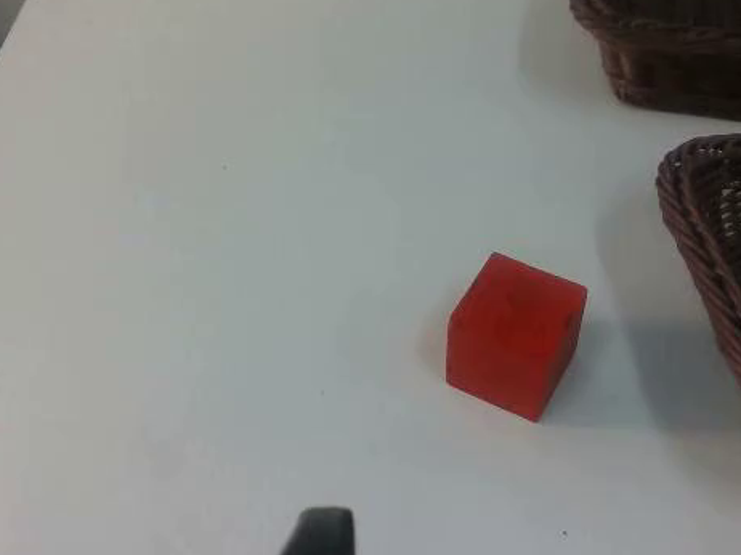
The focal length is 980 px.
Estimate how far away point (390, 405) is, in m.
0.469
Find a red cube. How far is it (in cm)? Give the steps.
Pixel: (517, 336)
Opposite edges: (484, 399), (540, 270)
Size in the image = √((540 - 484)² + (399 - 270)²) = 141 px
Physical size ≈ 6.6 cm
Distance = focal length · physical size / size in the image = 980 · 6.6 / 141 = 45.9 cm
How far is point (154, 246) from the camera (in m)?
0.539
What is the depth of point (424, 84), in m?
0.626
